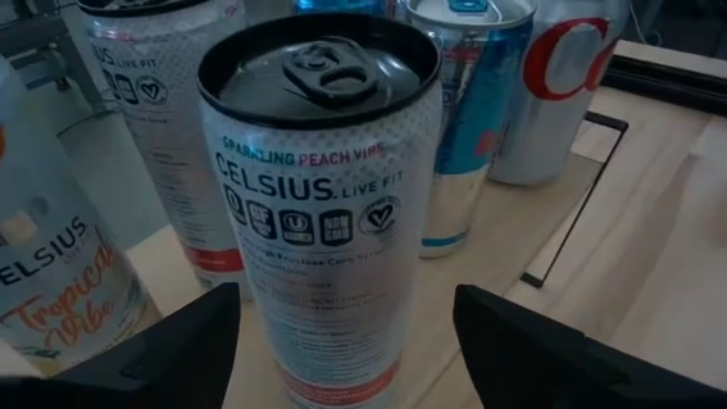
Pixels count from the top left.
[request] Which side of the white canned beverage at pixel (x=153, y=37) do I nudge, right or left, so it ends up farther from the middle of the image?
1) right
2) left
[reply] 1)
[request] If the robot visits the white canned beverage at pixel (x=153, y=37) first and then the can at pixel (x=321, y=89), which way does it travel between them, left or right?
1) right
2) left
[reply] 1)
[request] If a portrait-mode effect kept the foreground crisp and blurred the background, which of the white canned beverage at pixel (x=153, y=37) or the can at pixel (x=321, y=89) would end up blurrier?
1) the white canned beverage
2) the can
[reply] 1)
